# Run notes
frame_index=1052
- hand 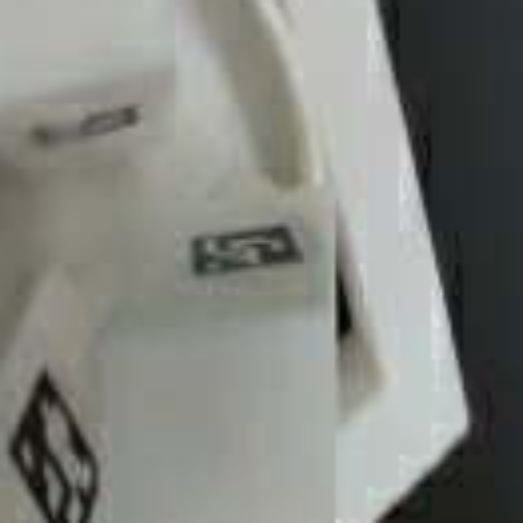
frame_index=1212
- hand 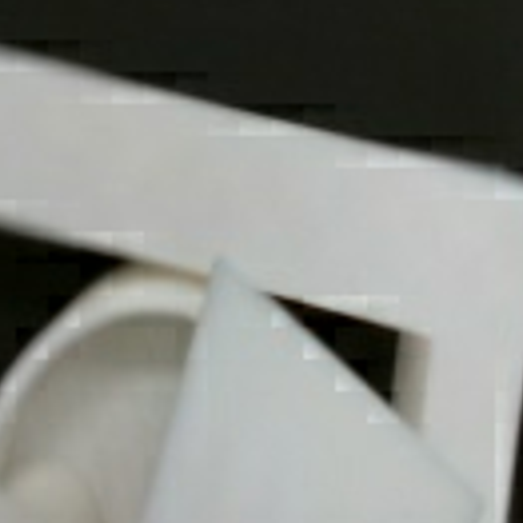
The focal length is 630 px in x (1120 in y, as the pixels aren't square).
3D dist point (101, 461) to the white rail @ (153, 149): 5.5cm
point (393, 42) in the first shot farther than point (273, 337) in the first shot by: 10.5cm
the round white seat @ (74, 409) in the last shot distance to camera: 15.5cm
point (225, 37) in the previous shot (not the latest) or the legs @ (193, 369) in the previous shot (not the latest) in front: The legs @ (193, 369) in the previous shot (not the latest)
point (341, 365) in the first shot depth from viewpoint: 19.1cm
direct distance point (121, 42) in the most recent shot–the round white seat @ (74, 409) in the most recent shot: 5.3cm
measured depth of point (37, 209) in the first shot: 17.3cm
